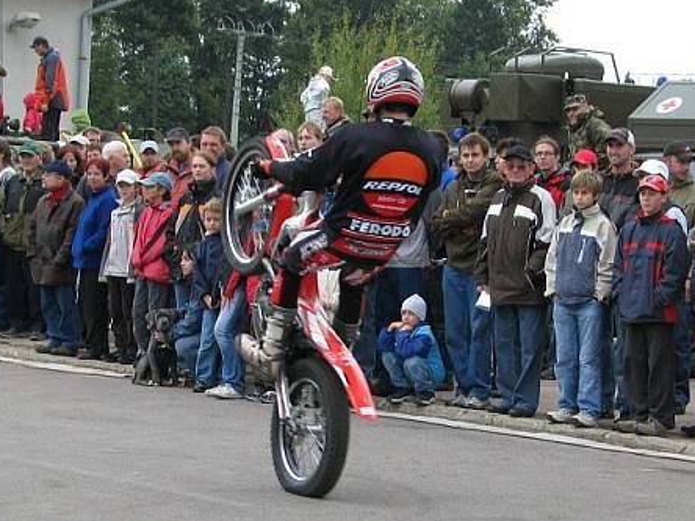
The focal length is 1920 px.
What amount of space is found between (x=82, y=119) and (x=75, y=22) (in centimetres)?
1109

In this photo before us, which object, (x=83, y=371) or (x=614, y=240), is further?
(x=83, y=371)

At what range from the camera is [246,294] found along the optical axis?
16287 millimetres

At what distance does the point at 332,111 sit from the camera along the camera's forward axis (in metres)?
17.5

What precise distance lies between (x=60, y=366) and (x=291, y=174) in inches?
338

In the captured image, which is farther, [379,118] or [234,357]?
[234,357]

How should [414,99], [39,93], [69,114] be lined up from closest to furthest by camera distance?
1. [414,99]
2. [39,93]
3. [69,114]

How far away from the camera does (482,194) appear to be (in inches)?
613

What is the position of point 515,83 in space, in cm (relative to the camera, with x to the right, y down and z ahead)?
(214, -225, 2441)

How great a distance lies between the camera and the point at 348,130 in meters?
10.2

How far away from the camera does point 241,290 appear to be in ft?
53.6

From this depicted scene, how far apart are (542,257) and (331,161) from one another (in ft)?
16.3

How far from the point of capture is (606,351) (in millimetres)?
14869

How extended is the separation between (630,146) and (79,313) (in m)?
6.82

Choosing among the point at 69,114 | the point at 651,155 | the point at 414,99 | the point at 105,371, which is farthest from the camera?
the point at 69,114

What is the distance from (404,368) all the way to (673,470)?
371 centimetres

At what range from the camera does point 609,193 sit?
15245 millimetres

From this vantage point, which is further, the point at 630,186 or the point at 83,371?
the point at 83,371

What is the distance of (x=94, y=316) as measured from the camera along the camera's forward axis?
19.0 m

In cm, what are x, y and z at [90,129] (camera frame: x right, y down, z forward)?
(-300, -153, 2250)

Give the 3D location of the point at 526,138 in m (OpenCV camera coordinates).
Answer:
(2.29, -1.56, 24.53)

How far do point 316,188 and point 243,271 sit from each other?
1510mm

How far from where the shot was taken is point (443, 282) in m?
16.0
